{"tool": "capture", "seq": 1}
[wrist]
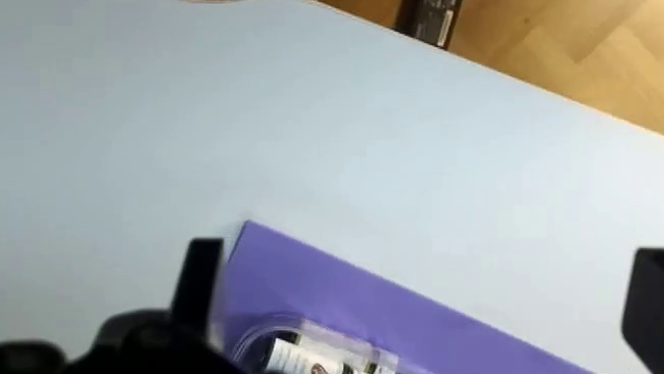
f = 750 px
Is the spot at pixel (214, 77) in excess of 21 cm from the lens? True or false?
true
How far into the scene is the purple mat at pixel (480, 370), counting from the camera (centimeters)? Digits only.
55.8
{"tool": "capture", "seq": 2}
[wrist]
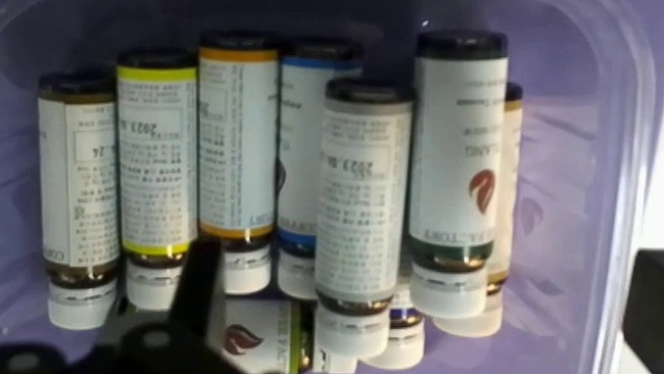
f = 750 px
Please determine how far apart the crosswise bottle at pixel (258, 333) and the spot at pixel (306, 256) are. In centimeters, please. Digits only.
3.0
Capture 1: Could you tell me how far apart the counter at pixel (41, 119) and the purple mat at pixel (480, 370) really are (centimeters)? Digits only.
36.4
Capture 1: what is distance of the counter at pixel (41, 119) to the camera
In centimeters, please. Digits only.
51.4
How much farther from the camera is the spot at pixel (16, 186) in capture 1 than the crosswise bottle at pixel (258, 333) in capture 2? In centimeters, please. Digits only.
29.0
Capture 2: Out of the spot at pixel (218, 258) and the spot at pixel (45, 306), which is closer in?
spot at pixel (218, 258)
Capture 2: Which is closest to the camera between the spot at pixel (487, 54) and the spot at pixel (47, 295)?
spot at pixel (487, 54)
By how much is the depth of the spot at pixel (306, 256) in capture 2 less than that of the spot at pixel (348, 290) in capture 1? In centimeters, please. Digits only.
31.4
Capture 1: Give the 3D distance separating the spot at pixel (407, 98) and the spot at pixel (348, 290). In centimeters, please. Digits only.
14.4
